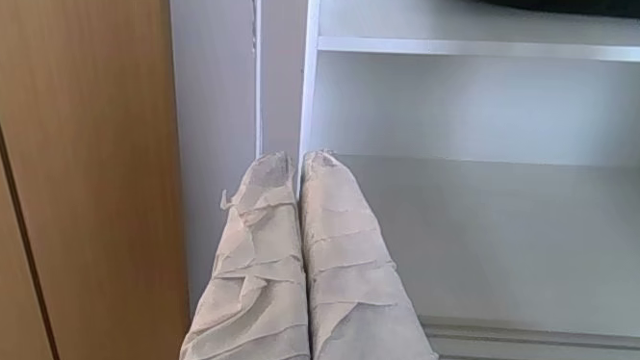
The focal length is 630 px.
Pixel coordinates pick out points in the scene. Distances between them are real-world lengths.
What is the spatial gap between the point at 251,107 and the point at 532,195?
0.823m

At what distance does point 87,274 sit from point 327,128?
2.703 feet

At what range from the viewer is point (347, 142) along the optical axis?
142.6 cm

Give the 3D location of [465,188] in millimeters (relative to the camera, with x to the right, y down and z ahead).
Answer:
(294, 19, 1372)

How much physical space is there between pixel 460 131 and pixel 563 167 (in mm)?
237

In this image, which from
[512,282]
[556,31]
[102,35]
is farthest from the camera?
[512,282]

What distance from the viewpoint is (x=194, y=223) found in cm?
78.7

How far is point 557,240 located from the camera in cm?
124.2

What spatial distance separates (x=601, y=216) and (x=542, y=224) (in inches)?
4.83

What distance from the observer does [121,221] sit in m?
0.622

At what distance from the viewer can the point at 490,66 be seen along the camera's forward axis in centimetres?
132.0

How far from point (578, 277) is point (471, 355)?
0.281 metres

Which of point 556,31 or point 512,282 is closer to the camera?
point 556,31

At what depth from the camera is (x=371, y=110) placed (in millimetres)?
1382

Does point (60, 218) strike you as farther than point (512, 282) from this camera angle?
No

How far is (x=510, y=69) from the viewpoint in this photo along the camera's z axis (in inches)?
52.10

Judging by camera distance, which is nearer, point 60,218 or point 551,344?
point 60,218

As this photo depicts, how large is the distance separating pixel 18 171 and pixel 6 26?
5.77 inches

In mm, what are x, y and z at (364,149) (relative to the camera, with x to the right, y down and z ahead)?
(91, -66, 1438)

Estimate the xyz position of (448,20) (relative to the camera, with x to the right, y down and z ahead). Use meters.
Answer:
(0.162, -0.207, 0.865)

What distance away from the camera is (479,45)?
0.807m

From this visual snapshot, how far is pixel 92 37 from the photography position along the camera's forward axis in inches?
20.46

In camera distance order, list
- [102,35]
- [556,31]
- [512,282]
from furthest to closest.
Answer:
[512,282] → [556,31] → [102,35]
